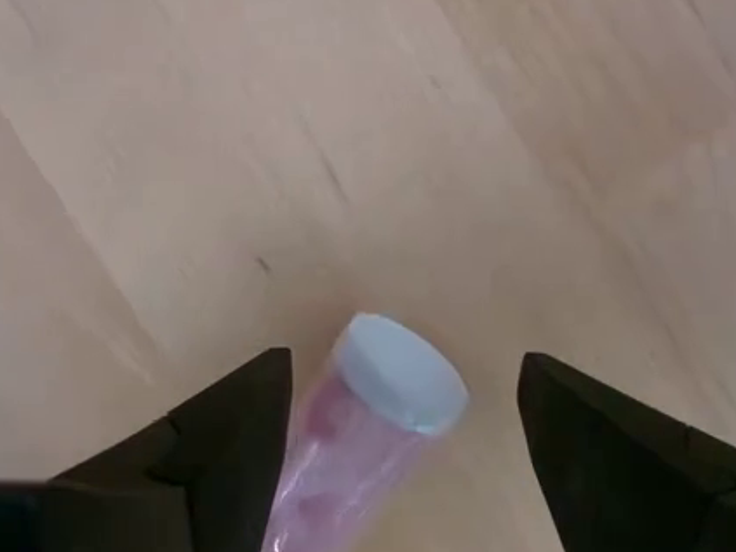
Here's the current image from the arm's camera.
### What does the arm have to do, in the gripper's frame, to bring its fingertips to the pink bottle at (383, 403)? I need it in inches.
0.2 inches left, 0.4 inches down, 0.3 inches forward

